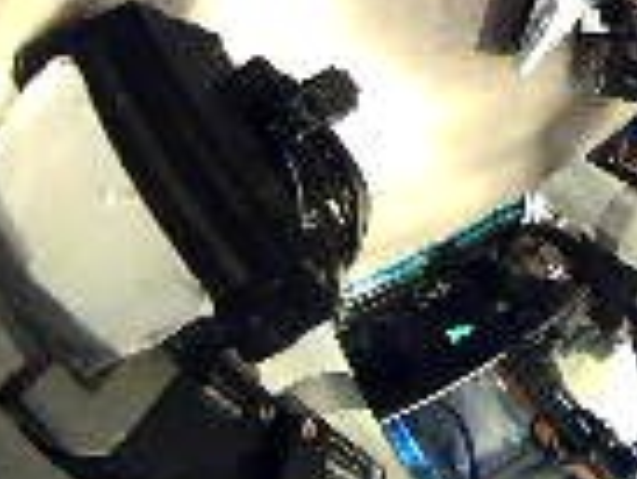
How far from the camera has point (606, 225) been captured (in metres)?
0.392

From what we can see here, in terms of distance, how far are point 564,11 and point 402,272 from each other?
1.267 ft

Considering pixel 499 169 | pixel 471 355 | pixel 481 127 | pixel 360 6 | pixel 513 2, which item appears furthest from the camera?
pixel 471 355

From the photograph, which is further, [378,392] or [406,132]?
[378,392]

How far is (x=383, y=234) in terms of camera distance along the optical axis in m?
0.302

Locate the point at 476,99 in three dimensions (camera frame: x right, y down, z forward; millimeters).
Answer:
(121, -100, 237)

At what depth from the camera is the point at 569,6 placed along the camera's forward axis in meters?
0.186

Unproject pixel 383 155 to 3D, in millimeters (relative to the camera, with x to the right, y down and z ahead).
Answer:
(46, -58, 244)

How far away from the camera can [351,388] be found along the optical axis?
1.204ft

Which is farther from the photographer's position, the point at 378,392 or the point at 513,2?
the point at 378,392

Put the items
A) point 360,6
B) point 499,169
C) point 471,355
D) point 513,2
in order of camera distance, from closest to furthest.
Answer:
1. point 360,6
2. point 513,2
3. point 499,169
4. point 471,355

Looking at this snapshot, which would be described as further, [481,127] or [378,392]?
[378,392]

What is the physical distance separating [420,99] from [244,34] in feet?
0.419

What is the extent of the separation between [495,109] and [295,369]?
0.306m

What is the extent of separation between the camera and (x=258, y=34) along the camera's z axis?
0.161 m

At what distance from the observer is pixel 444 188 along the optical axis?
0.948 ft

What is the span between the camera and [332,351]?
0.395 metres

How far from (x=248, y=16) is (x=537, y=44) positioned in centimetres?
21.1

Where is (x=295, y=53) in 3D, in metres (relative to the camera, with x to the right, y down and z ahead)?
(-0.015, -0.099, 0.174)

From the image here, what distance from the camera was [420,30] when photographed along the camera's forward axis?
0.605 ft

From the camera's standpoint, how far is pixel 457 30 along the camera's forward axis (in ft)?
0.628

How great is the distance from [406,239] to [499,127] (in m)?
0.128

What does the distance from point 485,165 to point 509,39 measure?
0.115m
